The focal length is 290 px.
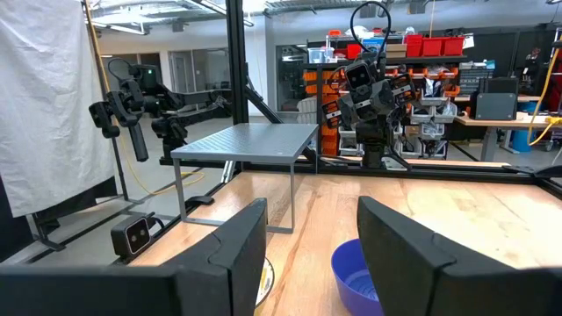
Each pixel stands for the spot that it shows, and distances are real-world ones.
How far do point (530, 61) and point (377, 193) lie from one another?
16.380ft

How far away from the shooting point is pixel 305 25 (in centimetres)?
462.3

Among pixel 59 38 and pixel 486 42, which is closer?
pixel 59 38

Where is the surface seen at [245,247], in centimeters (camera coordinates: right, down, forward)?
(-1.0, 2.2, 7.0)

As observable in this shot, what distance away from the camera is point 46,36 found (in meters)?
1.904

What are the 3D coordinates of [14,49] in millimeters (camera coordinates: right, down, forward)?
(-1690, -689, 1755)

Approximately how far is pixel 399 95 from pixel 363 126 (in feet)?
0.537

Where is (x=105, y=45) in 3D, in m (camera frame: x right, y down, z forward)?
(-2.872, -1.840, 4.498)

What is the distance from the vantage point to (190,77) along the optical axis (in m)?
4.627

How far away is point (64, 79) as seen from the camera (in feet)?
6.681

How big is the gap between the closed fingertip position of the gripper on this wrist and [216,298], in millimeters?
63

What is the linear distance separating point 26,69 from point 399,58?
2.769 m

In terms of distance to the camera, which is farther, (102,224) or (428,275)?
(102,224)

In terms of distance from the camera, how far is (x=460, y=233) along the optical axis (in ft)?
1.521

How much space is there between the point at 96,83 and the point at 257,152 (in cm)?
241.6

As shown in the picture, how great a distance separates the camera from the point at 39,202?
200.7cm

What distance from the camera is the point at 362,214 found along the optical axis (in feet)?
0.322

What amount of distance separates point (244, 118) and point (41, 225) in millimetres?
2320

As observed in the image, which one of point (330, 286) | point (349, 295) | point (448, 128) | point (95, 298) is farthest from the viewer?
point (448, 128)

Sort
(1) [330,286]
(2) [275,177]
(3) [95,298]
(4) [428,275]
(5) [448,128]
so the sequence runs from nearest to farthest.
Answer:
(3) [95,298]
(4) [428,275]
(1) [330,286]
(2) [275,177]
(5) [448,128]

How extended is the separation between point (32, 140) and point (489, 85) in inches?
144.11

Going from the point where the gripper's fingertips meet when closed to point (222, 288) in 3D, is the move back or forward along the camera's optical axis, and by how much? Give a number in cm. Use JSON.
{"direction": "back", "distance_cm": 5.5}

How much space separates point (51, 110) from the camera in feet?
6.545

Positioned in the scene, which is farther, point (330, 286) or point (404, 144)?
point (404, 144)

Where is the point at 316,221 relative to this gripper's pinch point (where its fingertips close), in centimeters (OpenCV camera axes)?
(4.9, 9.6, 41.3)

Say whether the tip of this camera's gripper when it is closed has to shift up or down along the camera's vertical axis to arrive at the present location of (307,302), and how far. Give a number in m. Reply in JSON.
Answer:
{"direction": "down", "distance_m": 0.148}

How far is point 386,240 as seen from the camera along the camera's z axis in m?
0.080
